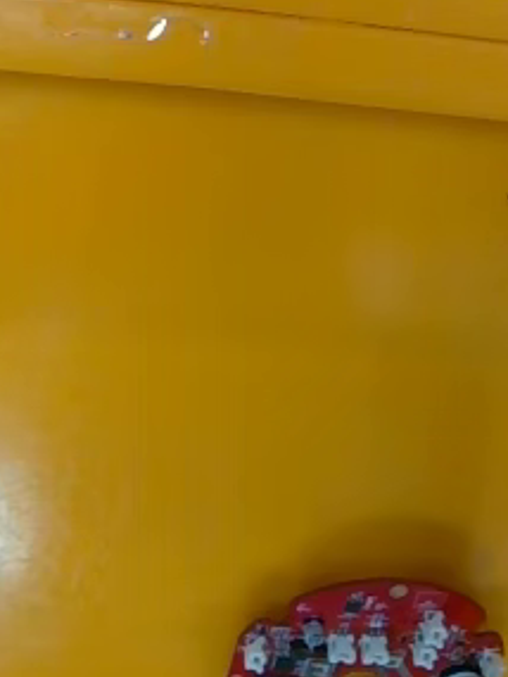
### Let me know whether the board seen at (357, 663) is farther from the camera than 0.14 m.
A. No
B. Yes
B.

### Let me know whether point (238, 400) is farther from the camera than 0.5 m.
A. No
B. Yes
A.

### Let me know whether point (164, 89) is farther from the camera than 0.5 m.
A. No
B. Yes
A.

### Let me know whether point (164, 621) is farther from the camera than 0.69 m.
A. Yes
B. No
B.

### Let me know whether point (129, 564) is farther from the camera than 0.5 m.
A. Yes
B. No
B.

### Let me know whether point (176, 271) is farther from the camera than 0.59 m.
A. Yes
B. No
B.

